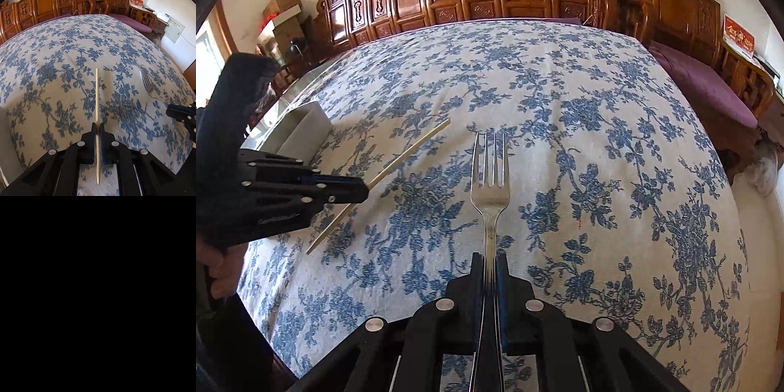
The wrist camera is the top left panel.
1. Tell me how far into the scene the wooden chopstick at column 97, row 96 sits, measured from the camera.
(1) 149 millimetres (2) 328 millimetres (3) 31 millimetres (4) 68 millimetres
1
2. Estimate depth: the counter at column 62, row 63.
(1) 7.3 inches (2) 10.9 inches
1
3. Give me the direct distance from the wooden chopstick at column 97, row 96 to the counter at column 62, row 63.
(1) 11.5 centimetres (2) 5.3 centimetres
1
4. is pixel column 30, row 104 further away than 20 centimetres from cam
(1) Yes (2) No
2
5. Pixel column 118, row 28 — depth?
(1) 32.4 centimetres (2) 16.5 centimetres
1
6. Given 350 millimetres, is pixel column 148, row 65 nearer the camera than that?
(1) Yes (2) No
1
